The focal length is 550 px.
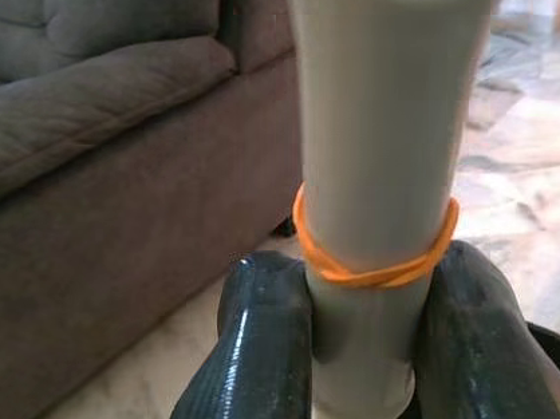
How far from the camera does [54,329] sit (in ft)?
2.772

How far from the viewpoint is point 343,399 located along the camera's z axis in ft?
0.327

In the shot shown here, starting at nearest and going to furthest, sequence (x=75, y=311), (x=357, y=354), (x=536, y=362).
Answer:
(x=536, y=362) < (x=357, y=354) < (x=75, y=311)

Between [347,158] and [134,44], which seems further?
[134,44]

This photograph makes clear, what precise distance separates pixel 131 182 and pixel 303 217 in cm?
83.1

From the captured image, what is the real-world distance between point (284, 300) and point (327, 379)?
0.026m

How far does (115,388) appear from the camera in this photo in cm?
103.2

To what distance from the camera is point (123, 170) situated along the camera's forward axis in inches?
34.09

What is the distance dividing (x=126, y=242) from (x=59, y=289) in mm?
121

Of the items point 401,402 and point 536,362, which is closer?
point 536,362

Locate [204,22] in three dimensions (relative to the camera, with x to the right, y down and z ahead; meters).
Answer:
(-0.125, -0.313, 0.953)

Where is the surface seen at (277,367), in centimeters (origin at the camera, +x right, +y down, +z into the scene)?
(0.0, 1.9, 6.6)

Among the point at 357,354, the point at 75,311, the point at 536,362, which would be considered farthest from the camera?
the point at 75,311

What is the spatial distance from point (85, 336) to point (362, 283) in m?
0.896

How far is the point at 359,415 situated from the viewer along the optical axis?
103 mm

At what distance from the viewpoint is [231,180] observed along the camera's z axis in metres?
1.021

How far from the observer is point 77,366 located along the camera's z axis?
2.966ft

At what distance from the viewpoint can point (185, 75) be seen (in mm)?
907

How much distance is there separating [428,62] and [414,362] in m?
0.047

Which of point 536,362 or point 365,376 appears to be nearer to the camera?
point 536,362

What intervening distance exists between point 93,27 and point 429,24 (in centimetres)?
99.1

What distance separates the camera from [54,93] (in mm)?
839

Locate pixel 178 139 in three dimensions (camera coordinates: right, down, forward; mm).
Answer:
(-162, -112, 916)
